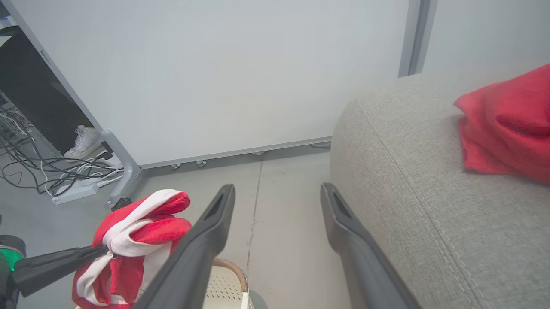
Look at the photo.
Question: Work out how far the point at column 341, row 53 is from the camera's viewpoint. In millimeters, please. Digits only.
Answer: 573

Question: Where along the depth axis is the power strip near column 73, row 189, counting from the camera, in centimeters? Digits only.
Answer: 90.3

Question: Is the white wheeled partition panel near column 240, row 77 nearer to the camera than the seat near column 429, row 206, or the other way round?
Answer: seat

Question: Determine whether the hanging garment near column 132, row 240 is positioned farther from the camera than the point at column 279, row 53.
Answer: no

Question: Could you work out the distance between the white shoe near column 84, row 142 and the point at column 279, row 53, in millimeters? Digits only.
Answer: 1261

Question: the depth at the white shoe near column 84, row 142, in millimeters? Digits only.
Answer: 1173

